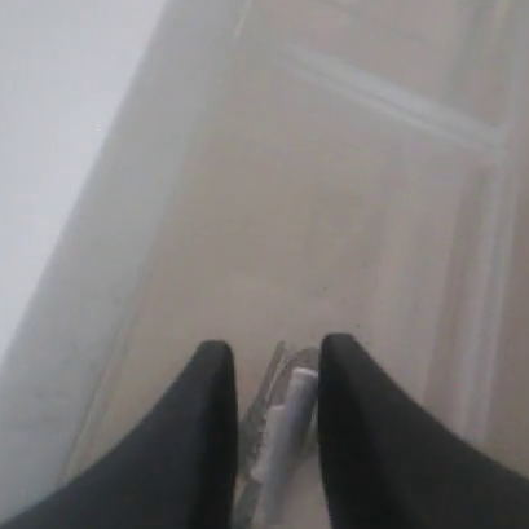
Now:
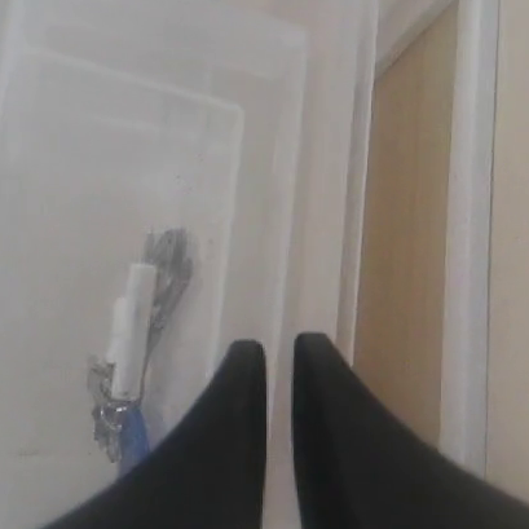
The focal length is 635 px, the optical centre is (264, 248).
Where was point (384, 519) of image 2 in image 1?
on the gripper
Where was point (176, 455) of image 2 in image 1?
on the gripper
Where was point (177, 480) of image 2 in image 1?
on the gripper
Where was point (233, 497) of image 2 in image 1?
on the gripper
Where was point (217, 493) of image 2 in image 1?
on the gripper
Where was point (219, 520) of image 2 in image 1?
on the gripper
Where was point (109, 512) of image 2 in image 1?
on the gripper
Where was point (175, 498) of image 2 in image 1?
on the gripper
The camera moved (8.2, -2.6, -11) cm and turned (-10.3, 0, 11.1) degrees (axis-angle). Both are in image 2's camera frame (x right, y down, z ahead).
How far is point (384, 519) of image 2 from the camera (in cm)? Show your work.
Match in image 1: it moves with the camera, so can't triangulate
Depth ≈ 5.9 cm
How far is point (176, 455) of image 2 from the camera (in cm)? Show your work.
Match in image 1: it moves with the camera, so can't triangulate
Depth ≈ 7.8 cm
